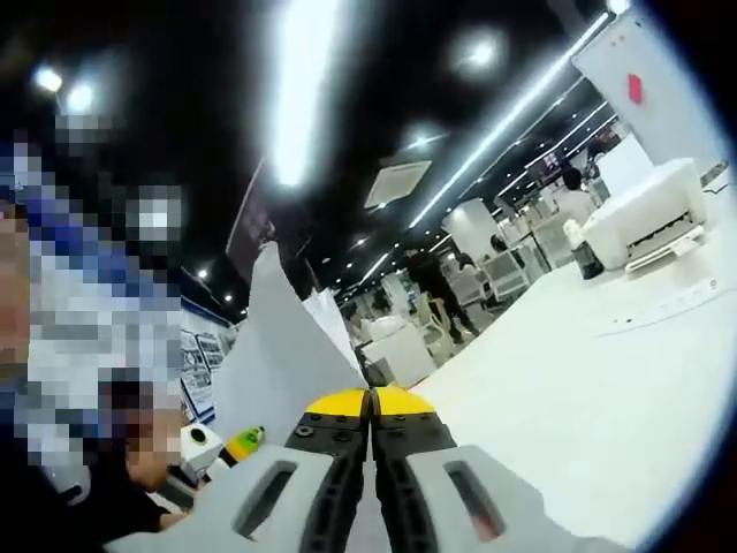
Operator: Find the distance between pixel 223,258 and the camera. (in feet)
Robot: 10.8 feet
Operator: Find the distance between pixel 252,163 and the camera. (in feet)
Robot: 6.8 feet
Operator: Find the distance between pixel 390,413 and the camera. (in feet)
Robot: 0.3 feet
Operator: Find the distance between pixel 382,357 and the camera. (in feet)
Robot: 6.4 feet
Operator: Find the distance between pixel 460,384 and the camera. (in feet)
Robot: 1.5 feet
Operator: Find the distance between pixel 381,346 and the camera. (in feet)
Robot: 6.4 feet
